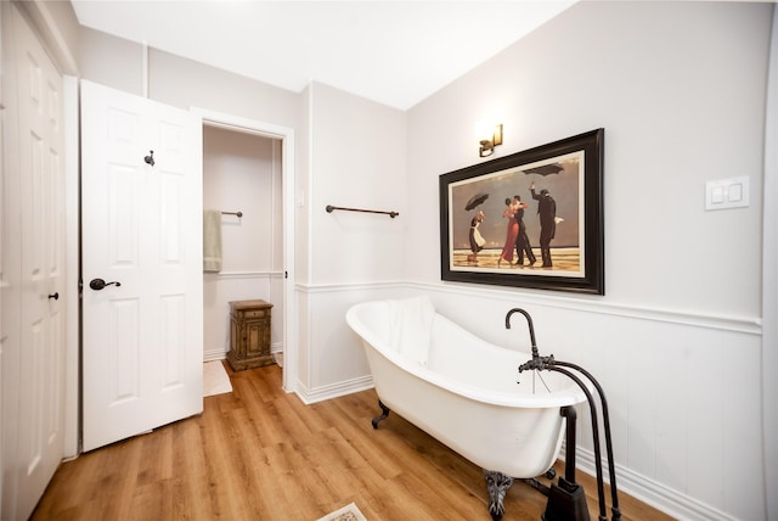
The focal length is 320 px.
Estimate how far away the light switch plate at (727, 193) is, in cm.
125.3
